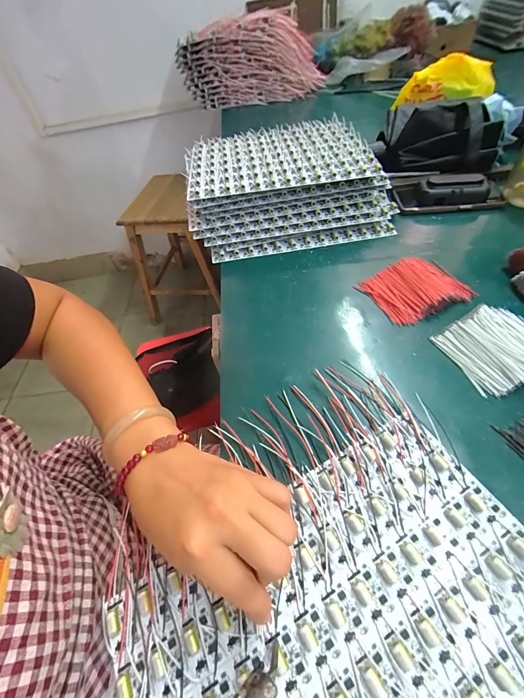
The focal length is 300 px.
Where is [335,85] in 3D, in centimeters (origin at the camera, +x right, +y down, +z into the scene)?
(21.3, -76.8, 88.7)

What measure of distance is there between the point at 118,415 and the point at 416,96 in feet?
2.890

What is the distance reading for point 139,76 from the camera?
1015 mm

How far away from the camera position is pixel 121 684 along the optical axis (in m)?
0.188

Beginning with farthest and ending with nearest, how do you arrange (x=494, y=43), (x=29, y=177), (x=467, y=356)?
(x=29, y=177) → (x=494, y=43) → (x=467, y=356)

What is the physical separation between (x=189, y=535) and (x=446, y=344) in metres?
0.308

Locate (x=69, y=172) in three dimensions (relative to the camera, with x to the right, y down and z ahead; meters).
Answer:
(-0.818, -0.750, 1.289)

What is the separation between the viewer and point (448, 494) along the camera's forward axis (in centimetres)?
24.4

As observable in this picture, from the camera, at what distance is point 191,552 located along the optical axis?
0.167m

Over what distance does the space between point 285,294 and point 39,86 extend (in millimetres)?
1407

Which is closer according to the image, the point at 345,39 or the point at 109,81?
the point at 345,39

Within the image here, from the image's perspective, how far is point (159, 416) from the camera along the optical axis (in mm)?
255

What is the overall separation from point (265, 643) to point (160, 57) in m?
1.337

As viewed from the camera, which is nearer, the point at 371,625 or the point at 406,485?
the point at 371,625

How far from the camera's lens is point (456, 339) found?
1.073 ft

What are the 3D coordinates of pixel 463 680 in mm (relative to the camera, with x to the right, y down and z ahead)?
(120, 197, 181)

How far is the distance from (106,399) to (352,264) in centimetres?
35.8

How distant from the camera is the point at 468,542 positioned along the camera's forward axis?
0.223 m

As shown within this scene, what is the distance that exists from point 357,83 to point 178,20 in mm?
520

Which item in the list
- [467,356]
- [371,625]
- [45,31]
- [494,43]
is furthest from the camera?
[45,31]

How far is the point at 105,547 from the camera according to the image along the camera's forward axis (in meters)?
0.280

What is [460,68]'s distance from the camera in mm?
585

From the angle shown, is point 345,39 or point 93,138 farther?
point 93,138
